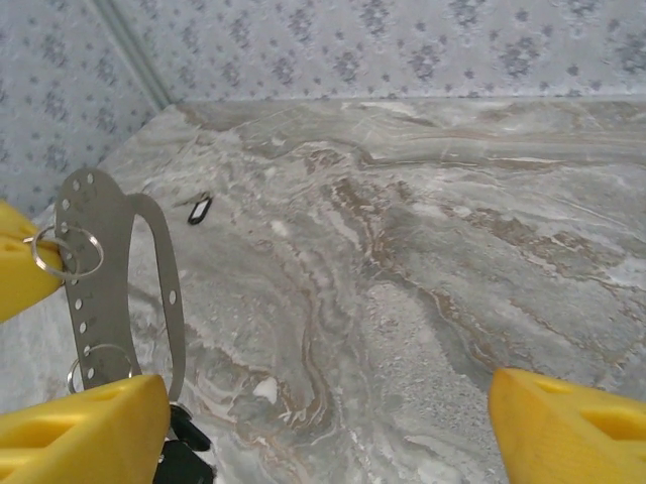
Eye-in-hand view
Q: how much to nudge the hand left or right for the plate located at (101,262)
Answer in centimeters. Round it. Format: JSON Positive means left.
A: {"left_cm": 9}
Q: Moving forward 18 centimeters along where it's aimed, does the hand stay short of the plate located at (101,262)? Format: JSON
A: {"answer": false}
